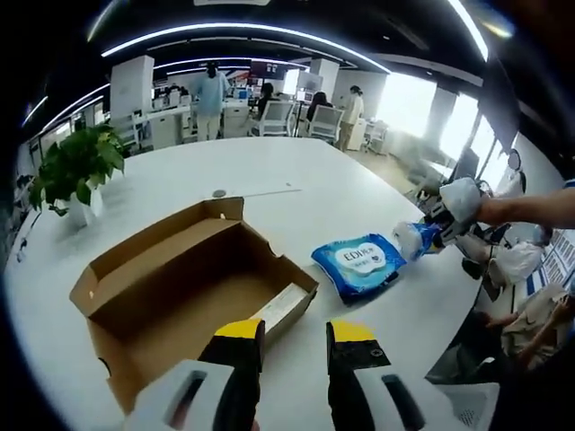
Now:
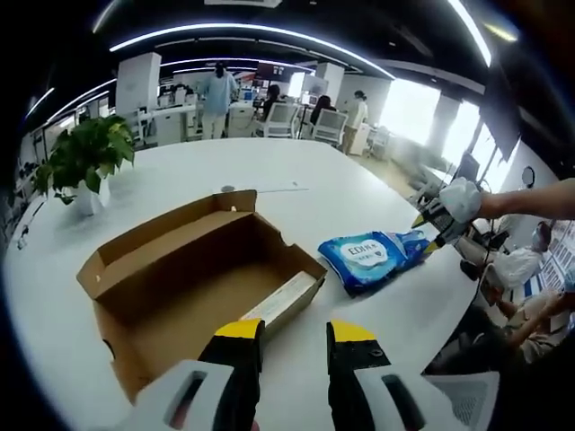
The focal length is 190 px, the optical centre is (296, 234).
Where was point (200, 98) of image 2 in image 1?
[194, 99]
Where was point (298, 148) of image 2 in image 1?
[293, 147]
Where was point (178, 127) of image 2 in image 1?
[173, 130]
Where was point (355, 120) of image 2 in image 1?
[351, 115]
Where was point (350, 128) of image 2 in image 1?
[347, 124]
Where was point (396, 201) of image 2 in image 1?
[394, 199]
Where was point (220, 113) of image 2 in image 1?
[214, 113]
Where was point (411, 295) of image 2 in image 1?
[411, 300]
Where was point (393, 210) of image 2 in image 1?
[392, 209]
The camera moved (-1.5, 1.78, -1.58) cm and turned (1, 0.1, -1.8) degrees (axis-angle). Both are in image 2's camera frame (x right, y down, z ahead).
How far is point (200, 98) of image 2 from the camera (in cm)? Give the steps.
Same point in image 1: (194, 99)
Lens distortion: too large to triangulate
Depth ≈ 183.8 cm
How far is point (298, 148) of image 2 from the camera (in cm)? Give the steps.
Same point in image 1: (293, 147)
Lens distortion: too large to triangulate
Depth ≈ 90.6 cm
